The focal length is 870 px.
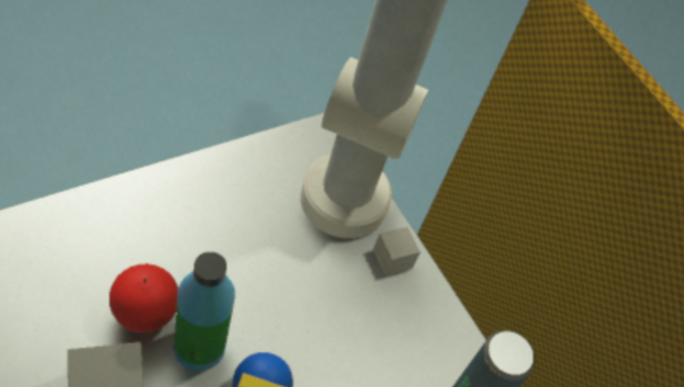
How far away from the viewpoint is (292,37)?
7.973 feet

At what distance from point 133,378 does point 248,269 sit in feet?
0.665

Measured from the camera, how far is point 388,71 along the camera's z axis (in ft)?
2.762

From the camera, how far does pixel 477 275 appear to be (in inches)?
61.20

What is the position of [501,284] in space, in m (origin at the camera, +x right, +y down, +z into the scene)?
(0.275, 0.158, 1.495)

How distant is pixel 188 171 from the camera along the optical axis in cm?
106.2

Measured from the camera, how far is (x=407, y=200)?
2.179m

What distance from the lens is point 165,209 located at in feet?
3.365

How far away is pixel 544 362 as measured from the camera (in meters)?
1.454

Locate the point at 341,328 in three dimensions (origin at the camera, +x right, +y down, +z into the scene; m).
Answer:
(-0.001, 0.152, 0.979)

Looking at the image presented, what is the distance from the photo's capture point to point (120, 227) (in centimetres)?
100.1

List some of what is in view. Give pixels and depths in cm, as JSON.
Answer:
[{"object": "bottle", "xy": [203, 313], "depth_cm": 82.0}, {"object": "cube", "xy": [395, 250], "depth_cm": 100.8}, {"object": "can", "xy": [491, 377], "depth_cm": 84.5}]
